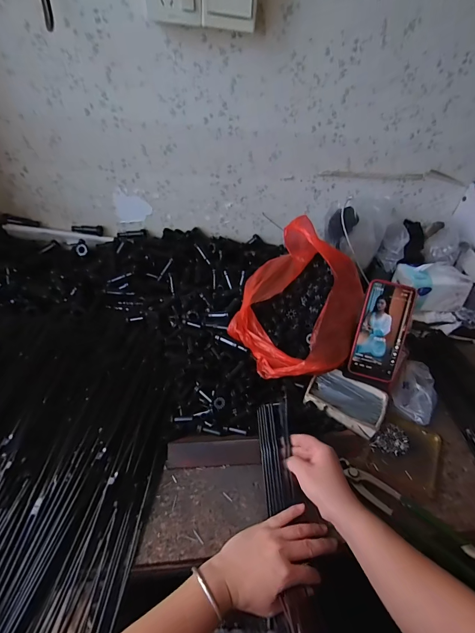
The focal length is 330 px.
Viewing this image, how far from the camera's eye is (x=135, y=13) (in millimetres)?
558

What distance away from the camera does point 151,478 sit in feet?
1.495

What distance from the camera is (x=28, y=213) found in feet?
2.540

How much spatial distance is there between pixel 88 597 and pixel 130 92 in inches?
30.78

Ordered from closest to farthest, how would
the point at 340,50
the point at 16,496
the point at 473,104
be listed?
the point at 16,496, the point at 340,50, the point at 473,104

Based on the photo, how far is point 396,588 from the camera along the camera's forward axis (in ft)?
1.061

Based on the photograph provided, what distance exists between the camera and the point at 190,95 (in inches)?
25.15

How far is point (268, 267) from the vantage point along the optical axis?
2.113 ft

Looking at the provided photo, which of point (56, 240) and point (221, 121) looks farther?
point (56, 240)

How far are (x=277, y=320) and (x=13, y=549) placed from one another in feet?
1.563

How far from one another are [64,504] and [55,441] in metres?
0.086

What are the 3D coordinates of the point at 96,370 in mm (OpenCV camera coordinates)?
(-227, 89, 545)

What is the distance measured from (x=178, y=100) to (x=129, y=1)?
0.145 metres

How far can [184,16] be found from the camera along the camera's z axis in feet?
1.750

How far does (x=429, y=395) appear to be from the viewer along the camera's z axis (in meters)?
0.553

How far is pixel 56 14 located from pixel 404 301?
2.409 feet

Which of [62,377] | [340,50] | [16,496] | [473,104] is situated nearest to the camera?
[16,496]

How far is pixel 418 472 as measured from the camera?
1.585 feet

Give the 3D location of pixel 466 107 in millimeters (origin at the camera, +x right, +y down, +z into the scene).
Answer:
(489, -444, 673)

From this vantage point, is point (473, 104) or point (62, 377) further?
point (473, 104)

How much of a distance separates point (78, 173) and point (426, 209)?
0.843m

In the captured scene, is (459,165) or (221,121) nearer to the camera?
(221,121)

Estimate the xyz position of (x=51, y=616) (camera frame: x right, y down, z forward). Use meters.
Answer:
(-0.199, 0.326, 0.357)
